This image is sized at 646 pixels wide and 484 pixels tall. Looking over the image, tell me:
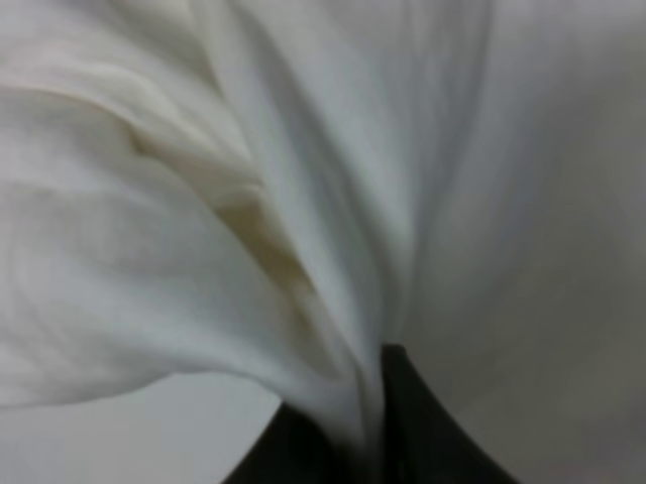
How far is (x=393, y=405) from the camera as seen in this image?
0.323 ft

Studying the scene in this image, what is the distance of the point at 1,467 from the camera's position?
21.6 centimetres

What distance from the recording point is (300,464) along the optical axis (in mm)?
83

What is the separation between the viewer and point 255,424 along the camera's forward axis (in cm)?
22.5

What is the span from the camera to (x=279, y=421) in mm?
94

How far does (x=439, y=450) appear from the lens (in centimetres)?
8.6

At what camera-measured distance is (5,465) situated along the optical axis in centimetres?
21.7

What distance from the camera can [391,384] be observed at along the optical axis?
10.4 centimetres

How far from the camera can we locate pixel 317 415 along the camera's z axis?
95 millimetres
